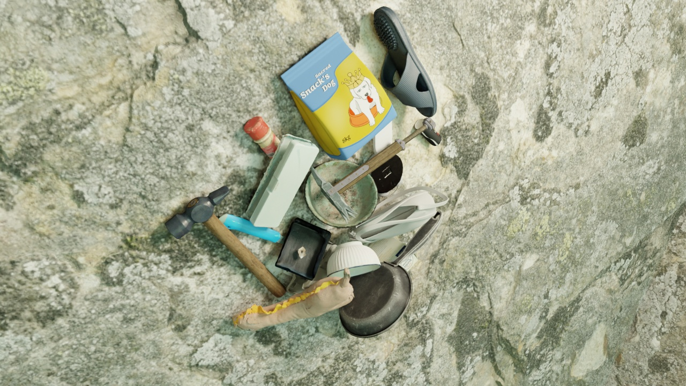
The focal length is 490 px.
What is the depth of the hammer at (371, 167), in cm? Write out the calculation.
Edge pixels: (320, 191), (441, 139)
True size across the line of sight ~ 28.6 cm
Size in the image = sqrt((441 - 320)**2 + (191 - 139)**2) = 132 px
Depth = focal length * true size / size in the image = 490 * 28.6 / 132 = 106.2 cm
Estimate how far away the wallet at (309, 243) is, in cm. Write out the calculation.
Edge pixels: (314, 225), (293, 274)
True size across the line of sight ~ 11.4 cm
Size in the image = sqrt((314 - 293)**2 + (274 - 225)**2) = 53 px
Depth = focal length * true size / size in the image = 490 * 11.4 / 53 = 105.4 cm
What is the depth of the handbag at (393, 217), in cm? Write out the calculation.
Edge pixels: (350, 234), (445, 194)
True size across the line of sight ~ 22.7 cm
Size in the image = sqrt((445 - 350)**2 + (234 - 194)**2) = 103 px
Depth = focal length * true size / size in the image = 490 * 22.7 / 103 = 108.0 cm
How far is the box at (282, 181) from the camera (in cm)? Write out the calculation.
Edge pixels: (302, 138), (258, 227)
True size across the line of sight ~ 19.5 cm
Size in the image = sqrt((302 - 258)**2 + (227 - 138)**2) = 99 px
Depth = focal length * true size / size in the image = 490 * 19.5 / 99 = 96.5 cm
